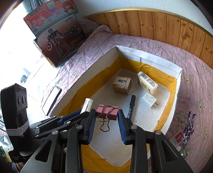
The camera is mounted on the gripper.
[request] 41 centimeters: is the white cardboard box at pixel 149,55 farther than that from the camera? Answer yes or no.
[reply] No
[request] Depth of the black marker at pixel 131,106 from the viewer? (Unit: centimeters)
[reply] The depth is 23.5 centimeters.
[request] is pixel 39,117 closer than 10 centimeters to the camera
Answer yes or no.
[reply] No
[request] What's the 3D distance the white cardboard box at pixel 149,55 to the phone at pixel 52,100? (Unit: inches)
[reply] Close to 18.9 inches.
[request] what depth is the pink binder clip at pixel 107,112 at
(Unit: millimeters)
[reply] Around 116 millimeters.
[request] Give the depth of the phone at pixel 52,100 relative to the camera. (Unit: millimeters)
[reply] Close to 376 millimeters.
